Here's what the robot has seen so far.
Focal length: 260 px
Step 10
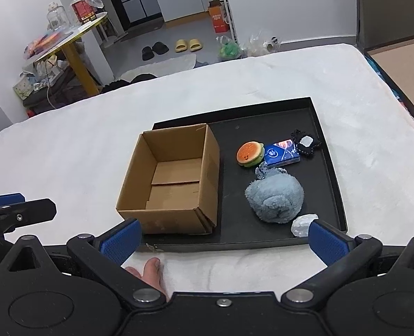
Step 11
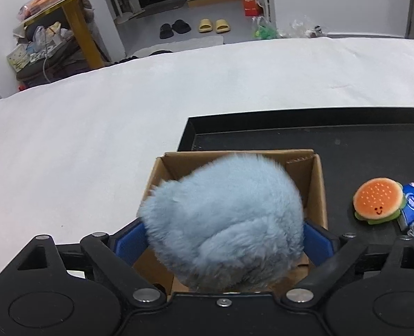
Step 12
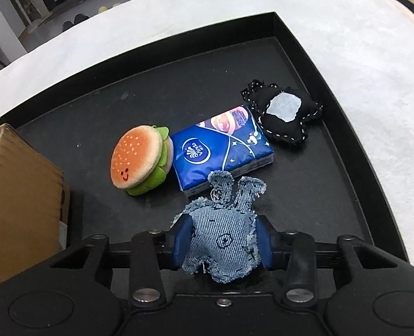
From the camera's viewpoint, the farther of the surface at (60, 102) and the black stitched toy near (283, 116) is the surface at (60, 102).
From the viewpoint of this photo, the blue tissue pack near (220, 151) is 18.3cm away.
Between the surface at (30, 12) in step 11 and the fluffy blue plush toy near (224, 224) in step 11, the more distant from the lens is the surface at (30, 12) in step 11.
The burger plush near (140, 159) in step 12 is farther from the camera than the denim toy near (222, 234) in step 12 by 4.7cm.
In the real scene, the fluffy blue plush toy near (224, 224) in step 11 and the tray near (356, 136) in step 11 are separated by 30.9cm, point to point.
